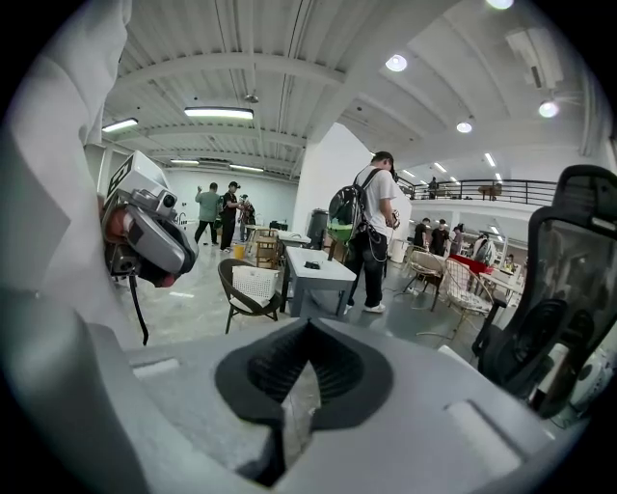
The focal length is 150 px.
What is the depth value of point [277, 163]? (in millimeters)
4375
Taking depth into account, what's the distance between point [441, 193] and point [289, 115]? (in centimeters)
663.2
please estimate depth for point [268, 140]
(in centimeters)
275.7
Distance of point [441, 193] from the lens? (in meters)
4.798
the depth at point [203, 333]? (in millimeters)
1002
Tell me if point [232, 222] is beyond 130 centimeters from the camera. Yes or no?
yes
